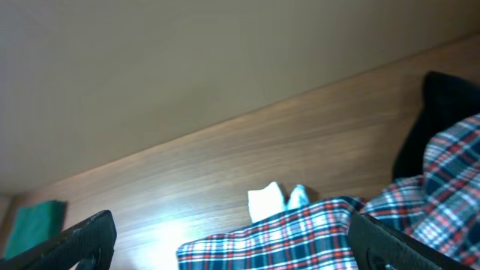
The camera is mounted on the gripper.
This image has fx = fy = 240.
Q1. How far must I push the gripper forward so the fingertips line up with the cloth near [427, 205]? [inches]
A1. Something like 6.7 inches.

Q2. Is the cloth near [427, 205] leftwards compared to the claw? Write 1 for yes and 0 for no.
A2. 0

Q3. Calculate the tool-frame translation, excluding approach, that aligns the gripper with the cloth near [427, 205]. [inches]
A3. Shift 9.4 inches right and 5.4 inches down.

